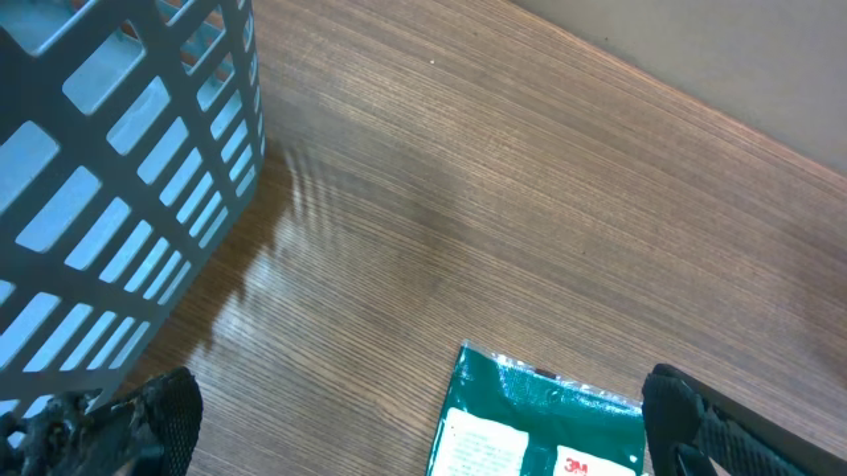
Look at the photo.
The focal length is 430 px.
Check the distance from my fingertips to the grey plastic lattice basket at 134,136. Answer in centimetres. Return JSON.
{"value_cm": 13.0}
